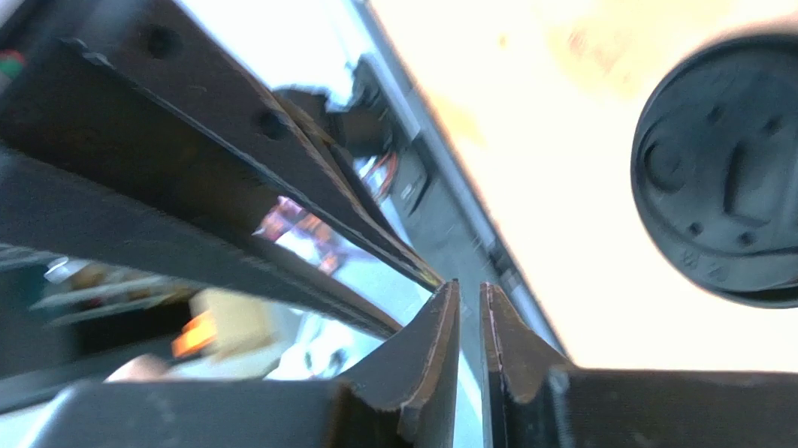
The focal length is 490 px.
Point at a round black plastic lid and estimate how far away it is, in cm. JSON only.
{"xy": [778, 175], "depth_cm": 14.0}
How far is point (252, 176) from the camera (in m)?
0.145
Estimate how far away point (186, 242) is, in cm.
13.2
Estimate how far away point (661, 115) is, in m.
0.168
